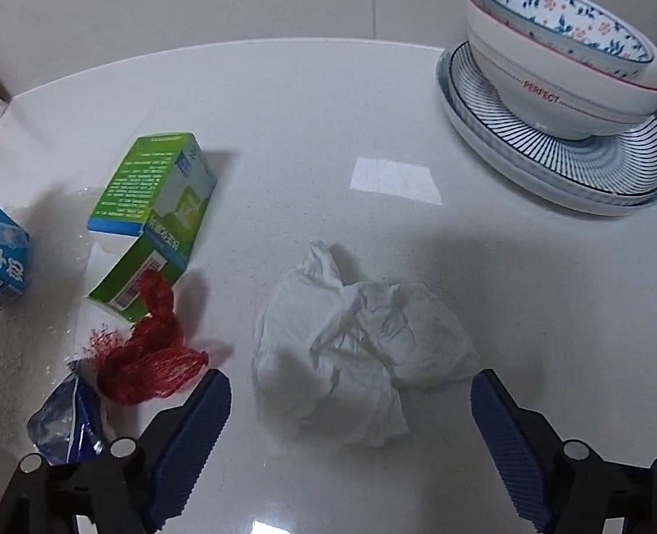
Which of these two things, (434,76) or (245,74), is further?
(245,74)

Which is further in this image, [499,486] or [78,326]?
[78,326]

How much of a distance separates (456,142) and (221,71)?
0.239m

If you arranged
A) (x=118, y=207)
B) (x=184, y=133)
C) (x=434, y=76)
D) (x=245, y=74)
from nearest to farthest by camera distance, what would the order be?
(x=118, y=207) < (x=184, y=133) < (x=434, y=76) < (x=245, y=74)

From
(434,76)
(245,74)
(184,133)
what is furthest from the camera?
(245,74)

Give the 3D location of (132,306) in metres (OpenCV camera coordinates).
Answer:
(-0.117, 0.022, 0.191)

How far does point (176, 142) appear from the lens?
0.199 meters

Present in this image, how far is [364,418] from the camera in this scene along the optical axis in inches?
5.87

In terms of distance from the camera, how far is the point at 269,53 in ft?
1.033

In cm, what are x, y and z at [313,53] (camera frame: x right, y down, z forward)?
(-1.7, -20.5, 30.4)

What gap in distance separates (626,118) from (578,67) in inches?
1.99

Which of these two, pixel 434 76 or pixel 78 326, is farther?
pixel 434 76

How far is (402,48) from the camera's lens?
294 millimetres

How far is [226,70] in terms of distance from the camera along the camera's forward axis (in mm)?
311

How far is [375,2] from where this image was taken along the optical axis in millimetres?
262

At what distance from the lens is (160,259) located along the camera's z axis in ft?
0.629

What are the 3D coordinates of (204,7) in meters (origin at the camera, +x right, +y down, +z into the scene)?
(-0.138, -0.278, 0.298)

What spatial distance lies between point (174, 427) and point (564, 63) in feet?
0.718

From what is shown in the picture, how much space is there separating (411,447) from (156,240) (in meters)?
0.172

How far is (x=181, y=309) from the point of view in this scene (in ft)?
0.666

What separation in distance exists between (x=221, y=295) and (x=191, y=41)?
13.06 inches

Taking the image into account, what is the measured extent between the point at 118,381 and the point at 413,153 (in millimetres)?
233

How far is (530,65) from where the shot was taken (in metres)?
0.149
